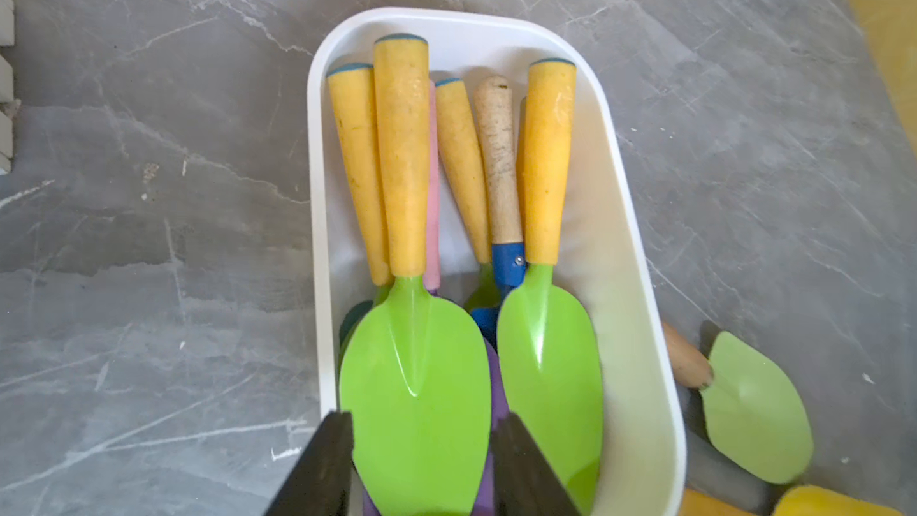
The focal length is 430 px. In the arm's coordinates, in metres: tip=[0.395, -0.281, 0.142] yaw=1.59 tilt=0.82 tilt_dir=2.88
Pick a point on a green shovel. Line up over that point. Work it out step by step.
Green shovel: at (416, 405)
Spot straight below the gripper: (346, 390)
Offset right in the picture ≈ 0.034 m
Offset up in the picture ≈ -0.007 m
Picture right, in the arm's axes = (cos(yaw), sin(yaw)) = (cos(1.59), sin(1.59)) = (-0.019, 1.000)
Picture up, in the arm's axes = (-sin(yaw), cos(yaw)) = (-1.000, -0.019)
Move = offset right × picture right + offset up × picture up = 0.034 × (-0.019, 1.000) + (-0.007) × (-1.000, -0.019) = (0.006, 0.034) m
Target = tip + move = (0.395, -0.281) + (0.006, 0.034) = (0.401, -0.247) m
Distance to move = √(0.006² + 0.034²) = 0.035 m
Lined up already (within 0.02 m)? 0.035 ≥ 0.02, so no
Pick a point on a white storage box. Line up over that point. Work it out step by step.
White storage box: at (610, 194)
Spot straight below the gripper: (346, 390)
Offset right in the picture ≈ 0.137 m
Offset up in the picture ≈ 0.091 m
Picture right, in the arm's axes = (cos(yaw), sin(yaw)) = (cos(1.59), sin(1.59)) = (-0.019, 1.000)
Picture up, in the arm's axes = (-sin(yaw), cos(yaw)) = (-1.000, -0.019)
Move = offset right × picture right + offset up × picture up = 0.137 × (-0.019, 1.000) + 0.091 × (-1.000, -0.019) = (-0.094, 0.135) m
Target = tip + move = (0.395, -0.281) + (-0.094, 0.135) = (0.301, -0.146) m
Distance to move = √((-0.094)² + 0.135²) = 0.165 m
Lined up already (within 0.02 m)? 0.165 ≥ 0.02, so no
